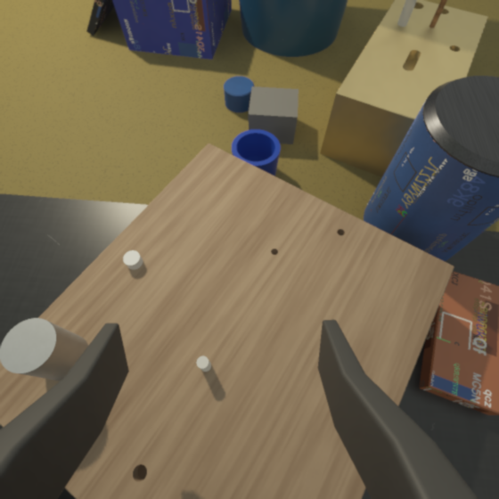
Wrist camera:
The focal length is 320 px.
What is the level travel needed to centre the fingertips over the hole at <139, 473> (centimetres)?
6 cm
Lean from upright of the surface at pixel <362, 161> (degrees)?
0 degrees
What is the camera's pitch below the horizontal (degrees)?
63 degrees
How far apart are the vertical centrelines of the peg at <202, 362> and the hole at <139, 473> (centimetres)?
5 cm
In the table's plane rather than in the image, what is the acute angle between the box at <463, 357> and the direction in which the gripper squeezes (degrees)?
68 degrees
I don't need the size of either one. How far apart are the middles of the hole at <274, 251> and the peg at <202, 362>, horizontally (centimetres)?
7 cm
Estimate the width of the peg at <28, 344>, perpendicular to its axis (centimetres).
2 cm
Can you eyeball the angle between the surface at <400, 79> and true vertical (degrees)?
90 degrees
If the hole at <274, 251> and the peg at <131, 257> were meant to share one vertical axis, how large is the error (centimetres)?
8 cm
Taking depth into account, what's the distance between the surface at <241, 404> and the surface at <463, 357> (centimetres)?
15 cm
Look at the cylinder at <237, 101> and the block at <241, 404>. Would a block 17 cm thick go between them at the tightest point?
nope
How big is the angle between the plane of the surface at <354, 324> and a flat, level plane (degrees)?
0 degrees
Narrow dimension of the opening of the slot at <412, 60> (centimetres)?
1 cm
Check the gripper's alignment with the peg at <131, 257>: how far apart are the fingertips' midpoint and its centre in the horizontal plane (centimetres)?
8 cm
